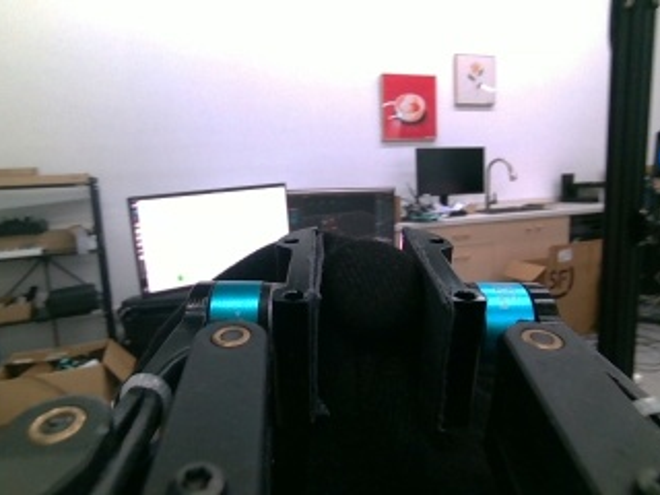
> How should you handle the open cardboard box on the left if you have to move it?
I should support it from underneath and keep it level, since its top is open and things inside could spill out.
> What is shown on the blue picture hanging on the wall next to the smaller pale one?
That picture is actually red, and it shows what looks like a cup seen from above.
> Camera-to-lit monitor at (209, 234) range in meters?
1.67 m
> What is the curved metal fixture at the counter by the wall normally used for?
It's a faucet, normally used to run water into a sink.
